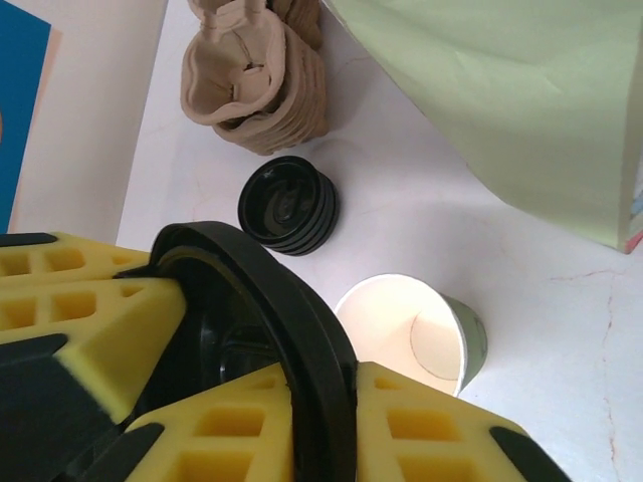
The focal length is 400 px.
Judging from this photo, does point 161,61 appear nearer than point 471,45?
No

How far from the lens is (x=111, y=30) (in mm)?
683

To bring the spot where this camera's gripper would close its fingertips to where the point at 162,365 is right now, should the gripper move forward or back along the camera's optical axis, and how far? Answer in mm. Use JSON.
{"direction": "forward", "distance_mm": 32}

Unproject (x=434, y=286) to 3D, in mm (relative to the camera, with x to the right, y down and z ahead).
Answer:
(95, 38, 328)

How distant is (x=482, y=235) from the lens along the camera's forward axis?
1.020ft

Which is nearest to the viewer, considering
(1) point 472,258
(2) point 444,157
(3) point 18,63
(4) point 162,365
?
(4) point 162,365

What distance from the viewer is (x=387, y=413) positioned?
69mm

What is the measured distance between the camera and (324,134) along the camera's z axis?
41.4 centimetres

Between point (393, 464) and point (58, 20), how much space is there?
0.802 meters

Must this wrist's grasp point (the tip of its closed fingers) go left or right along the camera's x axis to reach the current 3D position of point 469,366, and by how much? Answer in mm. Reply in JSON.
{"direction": "right", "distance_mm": 81}

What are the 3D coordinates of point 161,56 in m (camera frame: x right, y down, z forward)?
(-0.263, -0.306, 0.650)

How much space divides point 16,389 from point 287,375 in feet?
0.204

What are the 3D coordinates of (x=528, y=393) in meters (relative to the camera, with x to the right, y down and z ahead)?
(0.148, 0.108, 0.277)

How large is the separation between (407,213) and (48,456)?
0.990ft

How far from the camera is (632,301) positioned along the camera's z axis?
0.822 ft

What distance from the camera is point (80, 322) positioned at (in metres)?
0.097

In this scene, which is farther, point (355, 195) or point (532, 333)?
point (355, 195)

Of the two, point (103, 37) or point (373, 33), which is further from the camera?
point (103, 37)

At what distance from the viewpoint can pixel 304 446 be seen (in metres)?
0.075

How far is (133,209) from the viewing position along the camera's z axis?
631mm

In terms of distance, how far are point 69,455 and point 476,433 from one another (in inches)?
4.12

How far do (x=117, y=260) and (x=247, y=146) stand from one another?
28.4 cm

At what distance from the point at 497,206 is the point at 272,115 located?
0.202m

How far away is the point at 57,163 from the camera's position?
0.640m

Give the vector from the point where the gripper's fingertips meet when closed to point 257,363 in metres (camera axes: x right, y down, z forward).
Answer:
(-0.020, 0.004, 0.026)

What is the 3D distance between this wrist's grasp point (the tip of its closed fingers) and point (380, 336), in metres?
0.210

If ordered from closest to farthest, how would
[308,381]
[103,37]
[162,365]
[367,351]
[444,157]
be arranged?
[308,381] < [162,365] < [367,351] < [444,157] < [103,37]
